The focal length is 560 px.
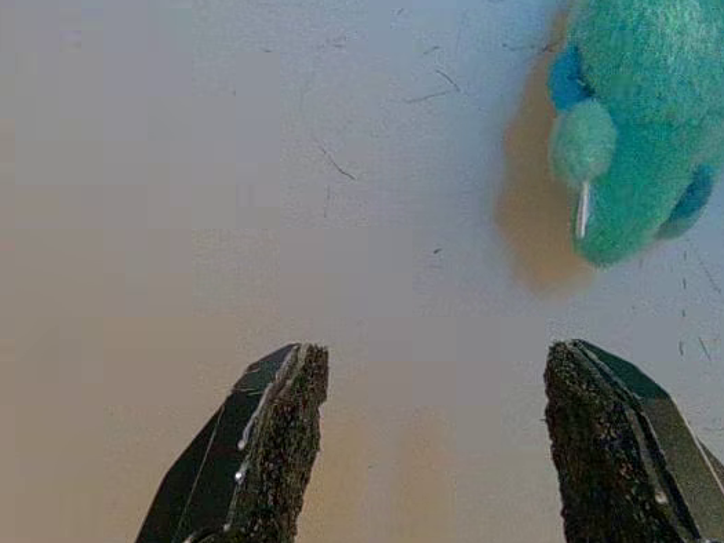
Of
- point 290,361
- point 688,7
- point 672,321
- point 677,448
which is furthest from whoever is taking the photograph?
point 672,321

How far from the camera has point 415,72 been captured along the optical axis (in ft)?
0.584

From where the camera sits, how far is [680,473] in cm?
7.0

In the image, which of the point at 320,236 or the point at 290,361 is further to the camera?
the point at 320,236

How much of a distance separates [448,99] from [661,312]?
95mm

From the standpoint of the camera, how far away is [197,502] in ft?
0.233

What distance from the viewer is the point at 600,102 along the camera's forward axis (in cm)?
13.8

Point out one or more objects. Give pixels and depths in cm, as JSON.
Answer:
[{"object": "teal plush toy", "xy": [646, 116], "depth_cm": 13.3}]

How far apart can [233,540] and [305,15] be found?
0.156 meters

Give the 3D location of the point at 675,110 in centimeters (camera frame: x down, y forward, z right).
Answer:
(-3.8, 13.1, 7.3)

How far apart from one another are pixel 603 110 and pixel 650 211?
2.7 cm

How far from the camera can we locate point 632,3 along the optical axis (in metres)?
0.130

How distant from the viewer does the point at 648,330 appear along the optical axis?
17.7 cm

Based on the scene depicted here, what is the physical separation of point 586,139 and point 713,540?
0.098 metres

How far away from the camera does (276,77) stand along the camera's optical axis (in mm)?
185

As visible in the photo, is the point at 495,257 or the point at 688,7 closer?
the point at 688,7

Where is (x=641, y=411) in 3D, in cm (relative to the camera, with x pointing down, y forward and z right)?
(2.0, 7.9, 4.0)

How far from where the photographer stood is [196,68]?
0.187m
